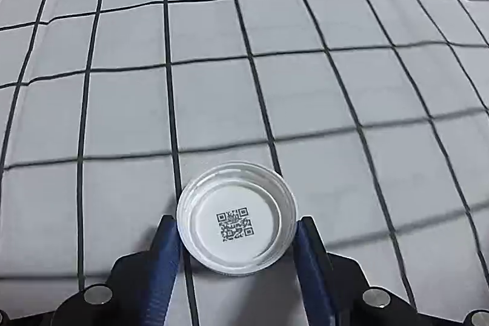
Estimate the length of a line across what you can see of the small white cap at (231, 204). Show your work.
Physical span ≈ 3.9 cm
Endpoints: (212, 167), (263, 268)
Span in the image = √((263 − 212)² + (268 − 167)²) = 113 px
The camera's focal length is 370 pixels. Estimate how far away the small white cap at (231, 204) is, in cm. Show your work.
Depth = focal length × physical span ÷ span in the image = 370 × 3.9 ÷ 113 = 12.8 cm
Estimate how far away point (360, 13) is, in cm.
19.4
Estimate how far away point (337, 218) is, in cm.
13.2
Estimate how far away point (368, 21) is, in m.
0.19
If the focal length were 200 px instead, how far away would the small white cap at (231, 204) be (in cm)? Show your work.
Depth = focal length × physical span ÷ span in the image = 200 × 3.9 ÷ 113 = 6.9 cm
